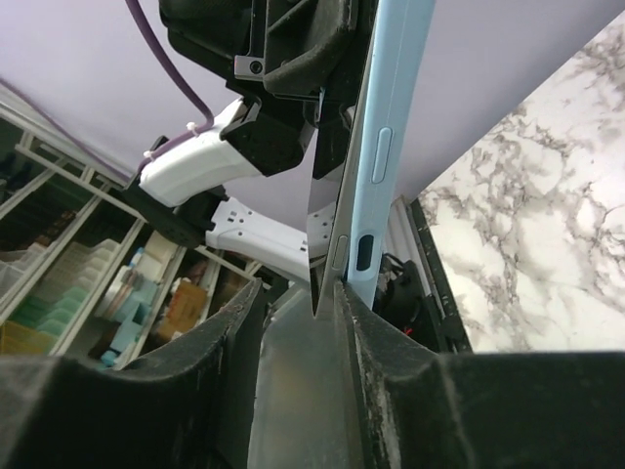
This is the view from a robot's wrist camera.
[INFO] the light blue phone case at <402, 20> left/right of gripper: right
